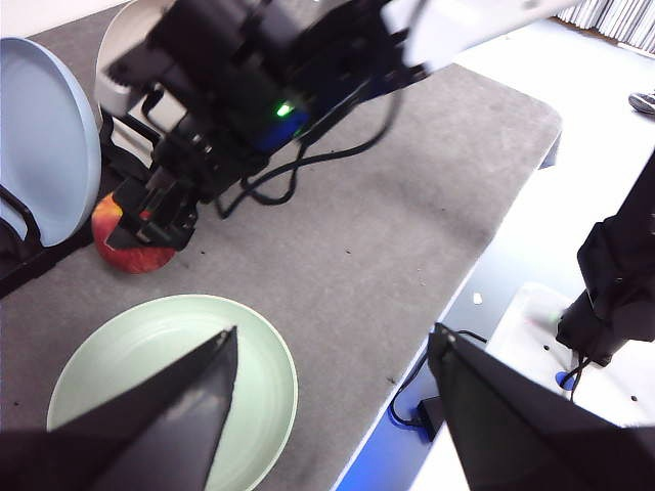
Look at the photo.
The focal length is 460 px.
how about the apple at pixel (127, 255), is it farther than 1100 mm from the camera
Reply YES or NO. Don't guess: give "skip" if it isn't shown.
NO
Is the camera more than 1000 mm away from the green plate at pixel (149, 346)? Reply YES or NO. Don't guess: give "skip" if it isn't shown.
NO
